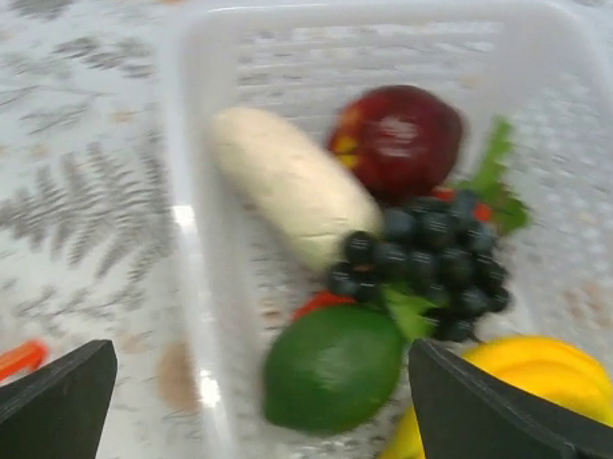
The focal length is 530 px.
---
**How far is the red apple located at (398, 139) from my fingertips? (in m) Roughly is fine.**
about 0.20 m

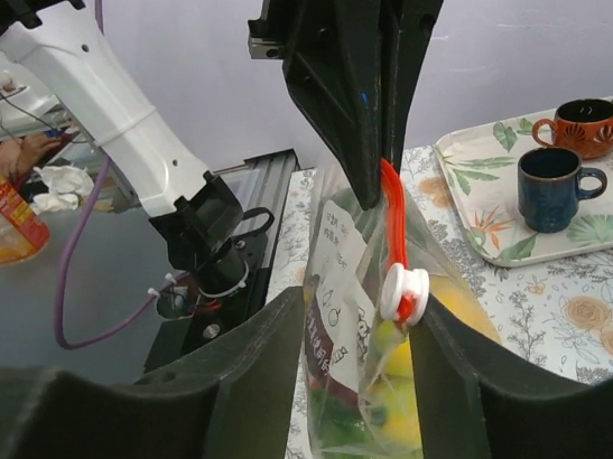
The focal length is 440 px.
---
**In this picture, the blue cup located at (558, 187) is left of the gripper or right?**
right

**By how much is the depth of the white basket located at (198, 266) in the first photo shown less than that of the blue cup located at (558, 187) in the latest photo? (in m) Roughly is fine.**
0.22 m

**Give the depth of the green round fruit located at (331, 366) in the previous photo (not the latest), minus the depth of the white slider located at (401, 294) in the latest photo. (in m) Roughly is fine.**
0.13 m

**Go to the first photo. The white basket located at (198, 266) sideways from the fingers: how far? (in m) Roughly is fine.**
left by 0.03 m

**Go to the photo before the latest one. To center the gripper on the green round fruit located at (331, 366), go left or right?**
right

